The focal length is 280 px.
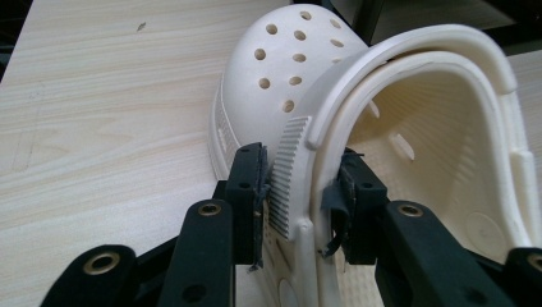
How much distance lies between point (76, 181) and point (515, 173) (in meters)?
0.22

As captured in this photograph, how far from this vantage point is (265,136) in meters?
0.13

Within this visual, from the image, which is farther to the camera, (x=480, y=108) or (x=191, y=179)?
(x=191, y=179)

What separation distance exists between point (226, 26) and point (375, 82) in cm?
23.6

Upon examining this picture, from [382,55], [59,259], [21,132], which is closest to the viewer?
[382,55]

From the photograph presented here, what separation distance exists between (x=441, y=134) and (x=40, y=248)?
0.21 meters

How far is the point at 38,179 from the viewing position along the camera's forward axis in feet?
0.57

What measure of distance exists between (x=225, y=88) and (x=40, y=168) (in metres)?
0.13

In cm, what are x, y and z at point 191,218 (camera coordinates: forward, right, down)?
(6.7, -1.9, 1.5)

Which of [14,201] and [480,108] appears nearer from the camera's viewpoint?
[480,108]

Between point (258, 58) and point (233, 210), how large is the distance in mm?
116

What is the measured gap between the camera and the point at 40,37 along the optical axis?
26.1cm

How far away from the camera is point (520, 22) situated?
0.952 feet

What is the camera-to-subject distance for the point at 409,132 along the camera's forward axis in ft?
0.51

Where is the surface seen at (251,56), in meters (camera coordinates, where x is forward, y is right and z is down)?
(0.159, -0.011, -0.056)

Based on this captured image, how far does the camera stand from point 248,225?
76mm

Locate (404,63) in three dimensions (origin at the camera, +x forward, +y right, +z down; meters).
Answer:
(0.086, 0.041, -0.028)

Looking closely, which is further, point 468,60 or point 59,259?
point 59,259

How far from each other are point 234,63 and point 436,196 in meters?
0.14

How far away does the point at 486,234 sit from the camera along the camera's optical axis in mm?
115

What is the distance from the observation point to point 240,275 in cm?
14.3

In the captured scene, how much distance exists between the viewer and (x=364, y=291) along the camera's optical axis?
0.13 m

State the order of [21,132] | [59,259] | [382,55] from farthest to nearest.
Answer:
[21,132]
[59,259]
[382,55]
